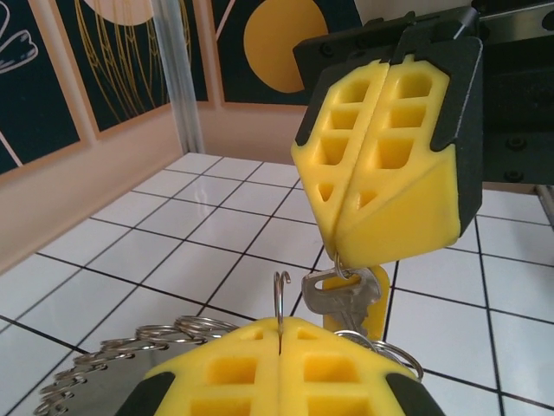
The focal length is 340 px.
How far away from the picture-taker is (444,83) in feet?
0.315

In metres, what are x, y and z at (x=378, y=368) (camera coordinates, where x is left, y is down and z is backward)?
(-0.020, 0.030, -0.065)

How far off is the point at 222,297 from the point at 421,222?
1.140 ft

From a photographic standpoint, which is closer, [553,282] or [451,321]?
[451,321]

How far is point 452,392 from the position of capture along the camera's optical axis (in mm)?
298

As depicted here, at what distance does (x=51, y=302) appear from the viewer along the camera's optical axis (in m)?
0.417

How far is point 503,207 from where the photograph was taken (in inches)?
21.30

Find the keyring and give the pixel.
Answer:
[104,360]

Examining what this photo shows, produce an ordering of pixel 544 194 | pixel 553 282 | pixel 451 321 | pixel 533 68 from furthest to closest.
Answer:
pixel 544 194, pixel 553 282, pixel 451 321, pixel 533 68

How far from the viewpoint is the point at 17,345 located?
1.199ft

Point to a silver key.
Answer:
(338, 299)

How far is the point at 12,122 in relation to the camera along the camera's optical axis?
488 millimetres

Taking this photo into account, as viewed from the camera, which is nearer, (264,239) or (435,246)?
(435,246)

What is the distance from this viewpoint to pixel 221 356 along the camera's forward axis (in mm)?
72

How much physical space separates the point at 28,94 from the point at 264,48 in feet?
1.366

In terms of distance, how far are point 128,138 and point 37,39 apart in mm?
223

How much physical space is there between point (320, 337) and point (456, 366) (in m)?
0.311

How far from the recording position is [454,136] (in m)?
0.086

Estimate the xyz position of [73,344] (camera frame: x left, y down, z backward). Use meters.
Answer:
(0.216, 0.144, -0.363)
